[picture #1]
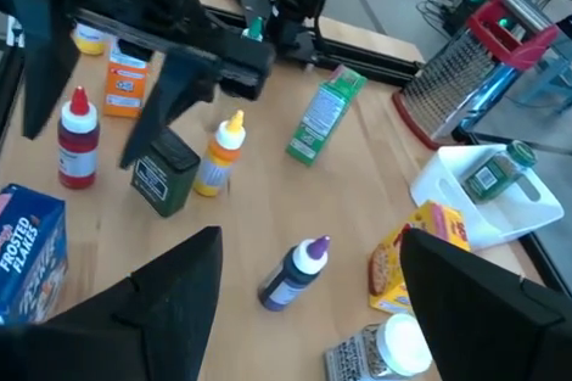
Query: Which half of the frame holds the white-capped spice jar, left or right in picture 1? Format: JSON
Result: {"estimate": "right"}
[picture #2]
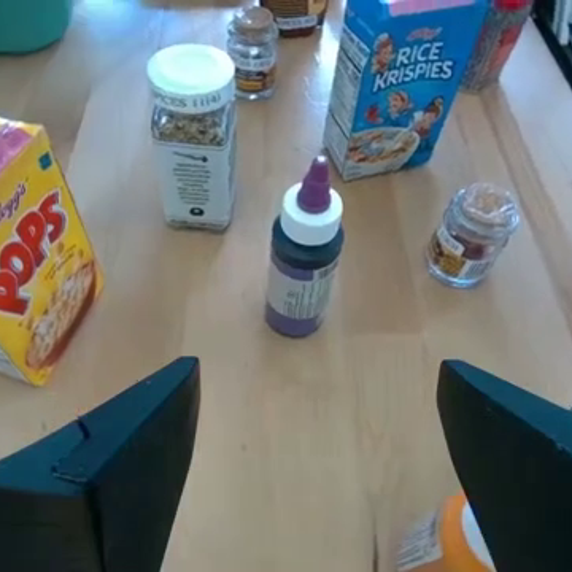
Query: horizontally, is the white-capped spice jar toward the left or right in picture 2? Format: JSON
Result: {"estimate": "left"}
